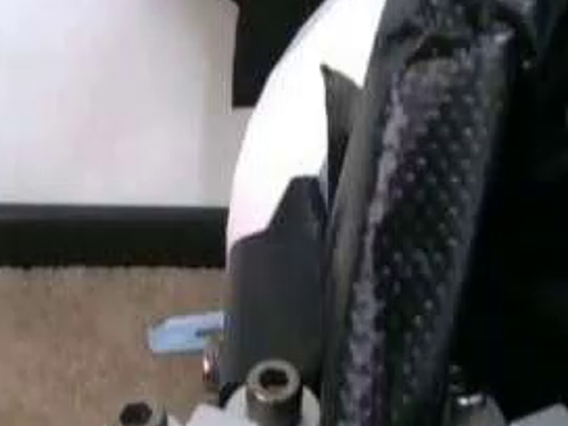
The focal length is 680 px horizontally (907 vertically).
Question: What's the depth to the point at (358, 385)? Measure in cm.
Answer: 8.6 centimeters

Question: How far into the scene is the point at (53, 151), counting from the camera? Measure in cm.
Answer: 49.8 centimeters

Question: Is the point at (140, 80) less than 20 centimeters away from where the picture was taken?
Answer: nope

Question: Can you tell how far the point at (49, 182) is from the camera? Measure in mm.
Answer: 515 millimeters

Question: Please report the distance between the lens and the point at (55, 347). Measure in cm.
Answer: 52.1 centimeters

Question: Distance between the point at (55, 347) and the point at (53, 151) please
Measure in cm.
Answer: 11.6 centimeters

